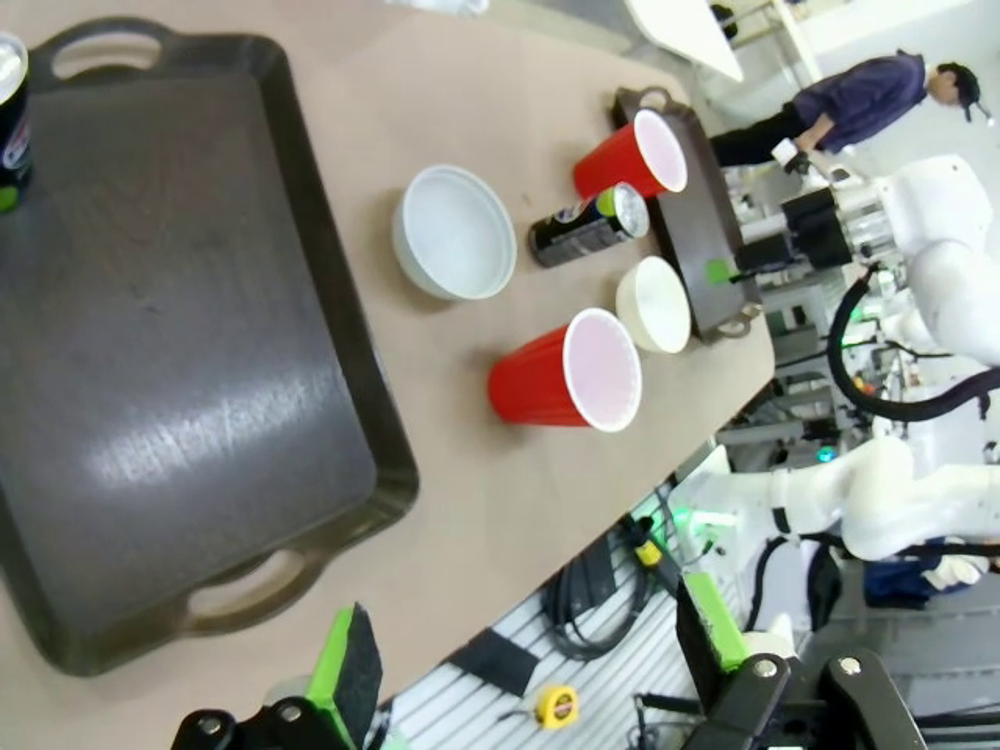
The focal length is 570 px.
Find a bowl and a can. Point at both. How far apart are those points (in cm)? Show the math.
Bowl: pixel (453, 230), depth ≈ 47.8 cm
Can: pixel (588, 227), depth ≈ 49.9 cm
Offset in the image plane ≈ 12.1 cm
Depth offset = 49.9 − 47.8 = 2.1 cm
Distance = √(offset in the image plane² + depth offset²) = √(12.1² + 2.1²) = 12.3 cm
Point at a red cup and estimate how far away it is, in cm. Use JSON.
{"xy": [641, 155], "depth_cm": 55.1}
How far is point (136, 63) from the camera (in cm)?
30.3
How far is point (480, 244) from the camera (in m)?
0.488
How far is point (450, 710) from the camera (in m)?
0.575
